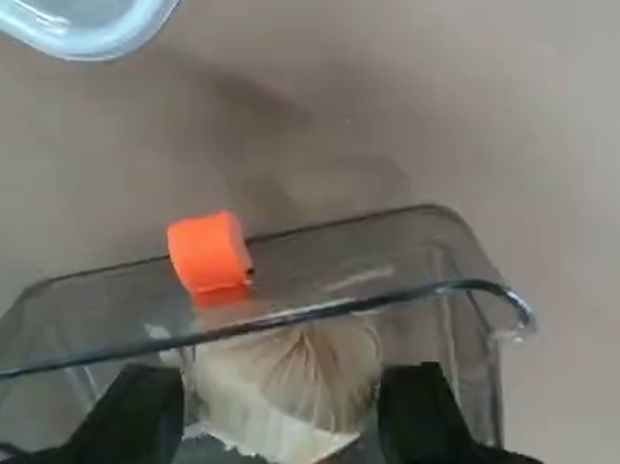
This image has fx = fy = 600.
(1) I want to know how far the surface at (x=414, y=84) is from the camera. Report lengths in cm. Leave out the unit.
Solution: 19.6
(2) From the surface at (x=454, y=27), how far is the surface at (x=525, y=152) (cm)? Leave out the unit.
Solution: 5.3
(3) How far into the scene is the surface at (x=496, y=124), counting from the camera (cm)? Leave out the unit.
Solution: 20.4
